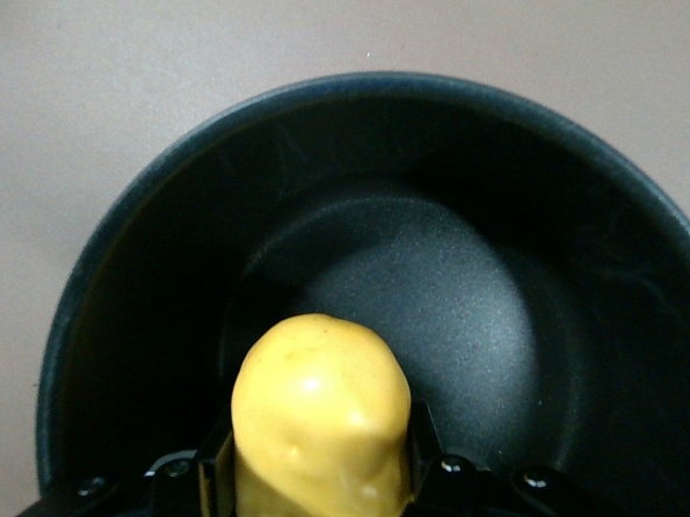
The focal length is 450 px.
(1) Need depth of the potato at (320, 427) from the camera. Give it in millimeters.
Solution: It's roughly 122 mm from the lens.
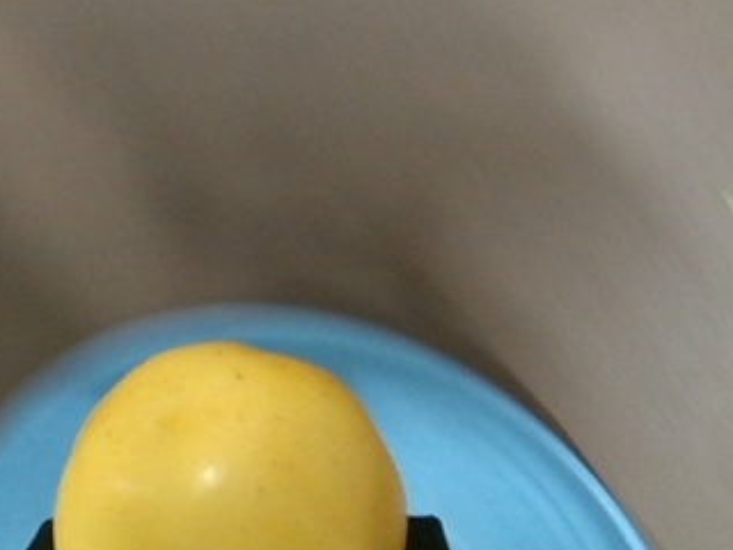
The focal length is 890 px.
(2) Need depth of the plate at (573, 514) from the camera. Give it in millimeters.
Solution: It's roughly 221 mm from the lens.
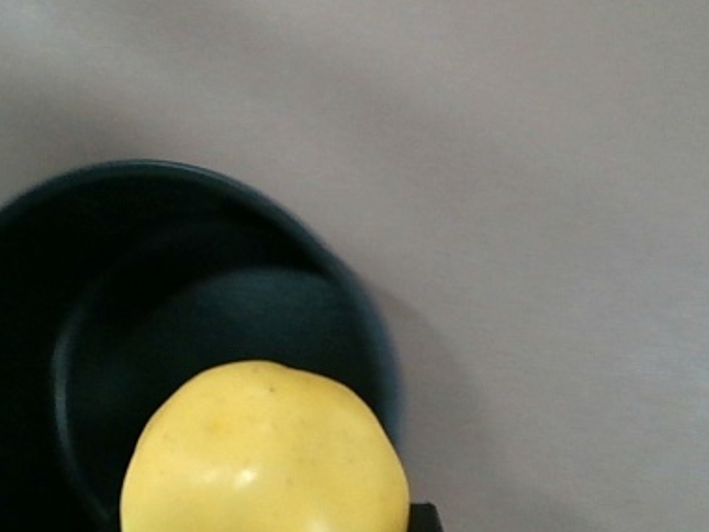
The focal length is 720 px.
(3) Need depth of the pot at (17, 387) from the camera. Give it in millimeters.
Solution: It's roughly 286 mm from the lens.
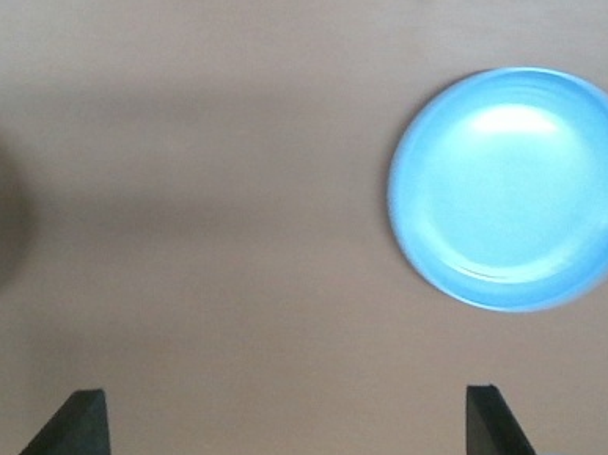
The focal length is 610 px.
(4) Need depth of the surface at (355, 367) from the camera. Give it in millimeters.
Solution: It's roughly 545 mm from the lens.
